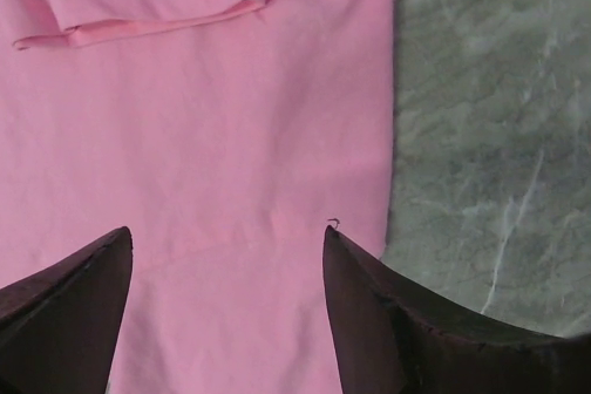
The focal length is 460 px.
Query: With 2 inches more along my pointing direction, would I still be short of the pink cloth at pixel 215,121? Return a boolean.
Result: True
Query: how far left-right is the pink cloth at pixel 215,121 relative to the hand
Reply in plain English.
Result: The lateral move that lines the hand up with the pink cloth at pixel 215,121 is 0.3 inches left.
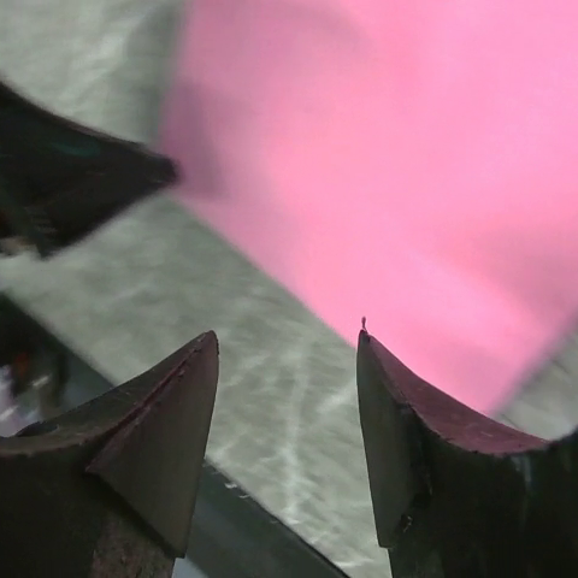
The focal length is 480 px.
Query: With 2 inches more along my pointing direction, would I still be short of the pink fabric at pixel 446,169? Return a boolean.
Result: True
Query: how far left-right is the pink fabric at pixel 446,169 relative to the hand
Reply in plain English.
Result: The lateral move that lines the hand up with the pink fabric at pixel 446,169 is 2.5 inches right.
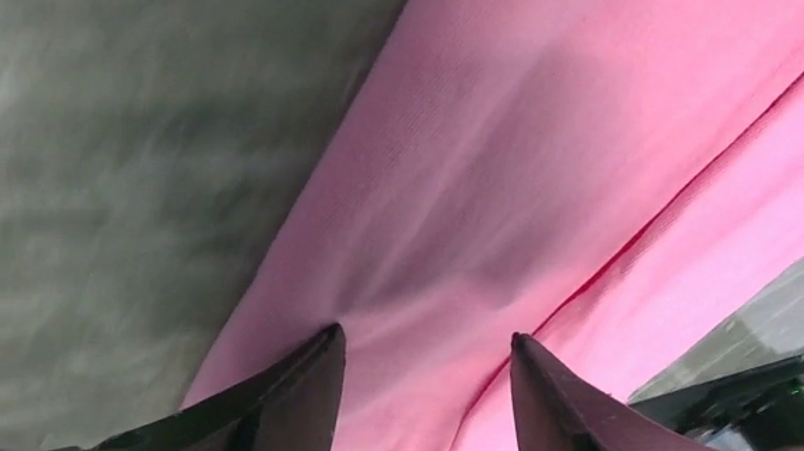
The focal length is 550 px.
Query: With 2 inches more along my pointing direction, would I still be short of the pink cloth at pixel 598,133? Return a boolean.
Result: False
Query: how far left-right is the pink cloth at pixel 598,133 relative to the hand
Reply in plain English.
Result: The lateral move that lines the hand up with the pink cloth at pixel 598,133 is 1.6 inches right.
